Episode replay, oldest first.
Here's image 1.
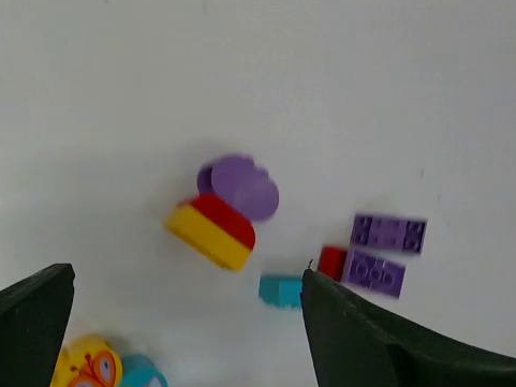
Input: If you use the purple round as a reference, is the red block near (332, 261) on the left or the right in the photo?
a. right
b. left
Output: a
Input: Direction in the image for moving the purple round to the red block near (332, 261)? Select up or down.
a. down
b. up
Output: a
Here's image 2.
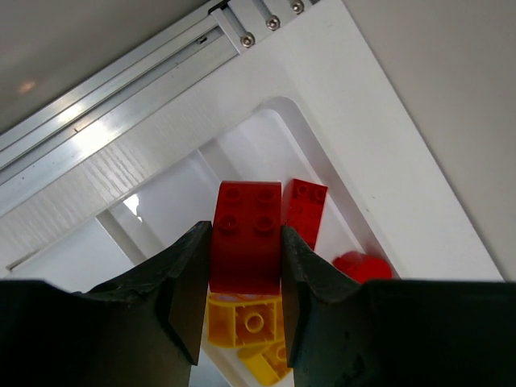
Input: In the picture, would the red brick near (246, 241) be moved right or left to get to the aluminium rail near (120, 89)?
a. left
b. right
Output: a
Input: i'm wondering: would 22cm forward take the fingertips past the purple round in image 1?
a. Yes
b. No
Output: a
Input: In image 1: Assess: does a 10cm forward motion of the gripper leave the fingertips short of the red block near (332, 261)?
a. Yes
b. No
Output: a
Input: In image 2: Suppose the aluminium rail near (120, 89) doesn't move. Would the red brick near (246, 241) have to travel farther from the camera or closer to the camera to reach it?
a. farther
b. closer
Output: a
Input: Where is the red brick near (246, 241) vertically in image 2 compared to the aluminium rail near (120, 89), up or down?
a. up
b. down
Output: b
